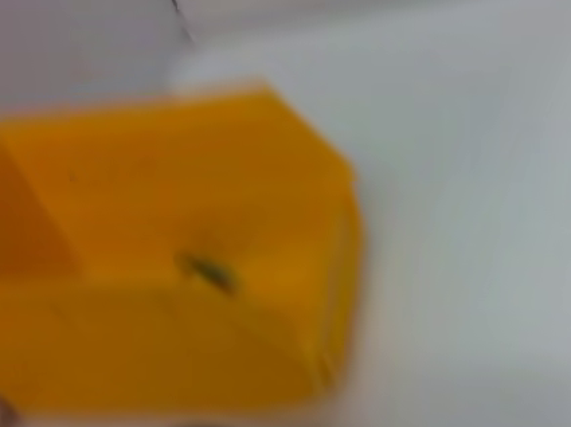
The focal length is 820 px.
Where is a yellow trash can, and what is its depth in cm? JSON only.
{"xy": [153, 258], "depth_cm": 53.8}
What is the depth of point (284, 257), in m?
0.499
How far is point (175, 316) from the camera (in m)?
0.389
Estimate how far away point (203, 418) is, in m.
0.448
